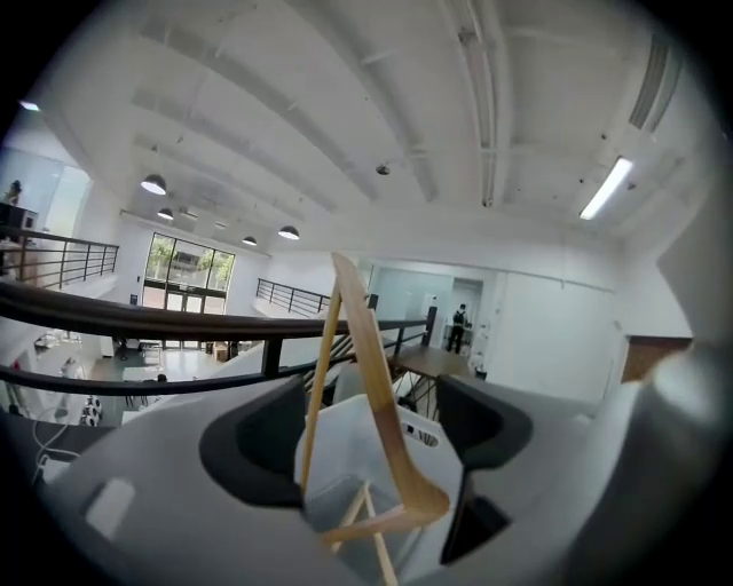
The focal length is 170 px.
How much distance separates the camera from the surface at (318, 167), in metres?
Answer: The camera sees the surface at (318, 167) at a depth of 3.1 m.
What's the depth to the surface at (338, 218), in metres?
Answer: The range from the camera to the surface at (338, 218) is 5.0 m.
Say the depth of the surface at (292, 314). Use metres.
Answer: The surface at (292, 314) is at a depth of 5.3 m.
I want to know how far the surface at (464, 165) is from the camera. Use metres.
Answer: In camera coordinates, the surface at (464, 165) has a depth of 2.3 m.
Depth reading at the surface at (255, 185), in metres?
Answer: The estimated depth of the surface at (255, 185) from the camera is 3.7 m.
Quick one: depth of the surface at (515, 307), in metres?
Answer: From the lens, the surface at (515, 307) is about 2.6 m away.
